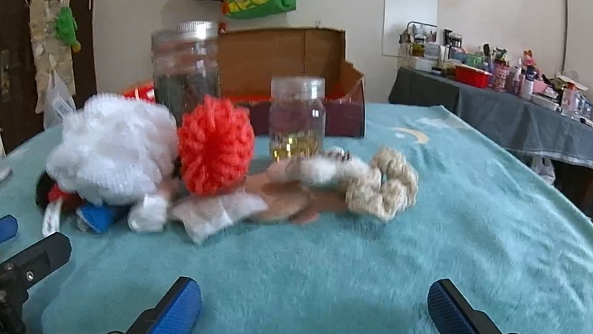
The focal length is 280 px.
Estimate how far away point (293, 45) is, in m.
0.472
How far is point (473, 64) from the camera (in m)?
1.099
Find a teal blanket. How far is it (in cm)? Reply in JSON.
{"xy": [360, 266], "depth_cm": 13.7}
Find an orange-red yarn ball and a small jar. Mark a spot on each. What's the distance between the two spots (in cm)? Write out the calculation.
Orange-red yarn ball: pixel (216, 145), depth ≈ 14.6 cm
Small jar: pixel (298, 118), depth ≈ 19.2 cm
Difference in the image plane ≈ 5.2 cm
Depth difference = 19.2 - 14.6 = 4.6 cm
Total distance = √(difference in the image plane² + depth difference²) = √(5.2² + 4.6²) = 6.9 cm
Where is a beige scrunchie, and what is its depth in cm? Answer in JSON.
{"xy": [382, 185], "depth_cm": 16.6}
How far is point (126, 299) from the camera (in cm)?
10.8
